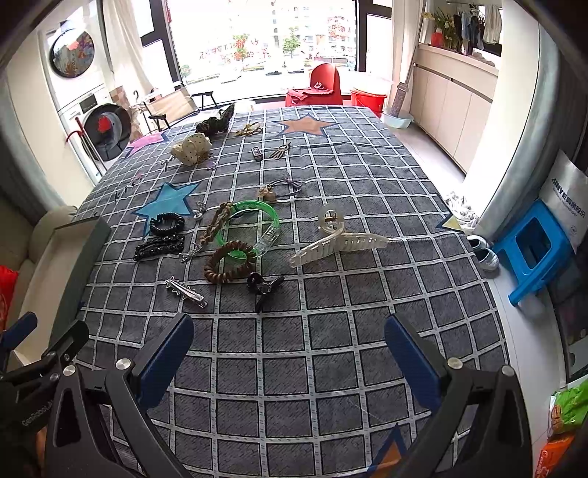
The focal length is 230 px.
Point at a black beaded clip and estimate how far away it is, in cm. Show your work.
Pixel: (258, 284)
Endpoints: (247, 278), (269, 293)
Size in pixels = sqrt((269 - 247)^2 + (293 - 278)^2) = 27 px
Actual size ≈ 2.4 cm
Distance from the camera = focal length * actual size / size in pixels = 230 * 2.4 / 27 = 20.4 cm
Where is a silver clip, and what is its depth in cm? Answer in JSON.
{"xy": [176, 286], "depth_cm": 22.5}
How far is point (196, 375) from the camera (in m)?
0.173
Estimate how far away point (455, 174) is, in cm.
119.1
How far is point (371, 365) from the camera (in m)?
0.169
